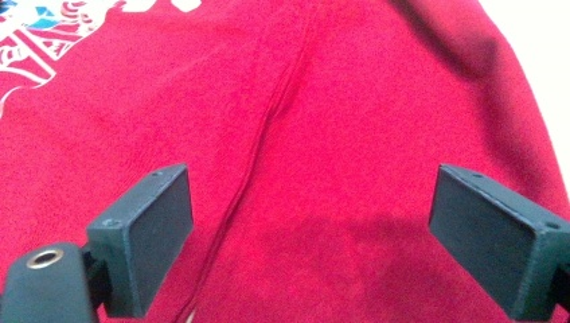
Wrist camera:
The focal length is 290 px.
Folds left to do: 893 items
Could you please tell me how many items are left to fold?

893 items

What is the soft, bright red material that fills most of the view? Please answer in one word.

Fabric

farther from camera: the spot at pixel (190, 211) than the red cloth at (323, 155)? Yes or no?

no

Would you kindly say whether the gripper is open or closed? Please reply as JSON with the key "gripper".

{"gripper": "open"}

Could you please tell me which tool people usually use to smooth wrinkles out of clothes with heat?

A clothes iron

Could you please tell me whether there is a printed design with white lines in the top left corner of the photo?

Yes, there is a design with white lines in the top left corner.

